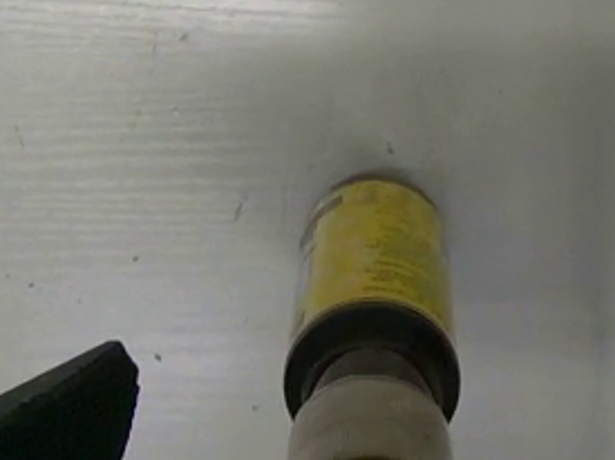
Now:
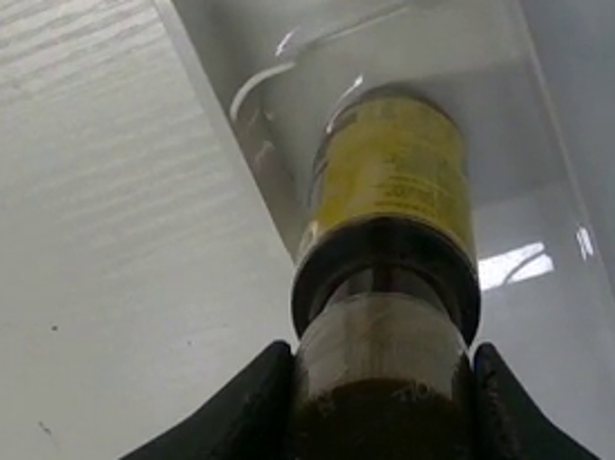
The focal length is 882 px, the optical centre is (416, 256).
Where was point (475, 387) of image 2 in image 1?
on the gripper
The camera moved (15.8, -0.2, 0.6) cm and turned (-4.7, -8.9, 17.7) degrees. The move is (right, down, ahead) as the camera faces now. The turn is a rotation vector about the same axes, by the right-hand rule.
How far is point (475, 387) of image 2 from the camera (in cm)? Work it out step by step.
Match in image 1: it moves with the camera, so can't triangulate
Estimated depth ≈ 13.0 cm
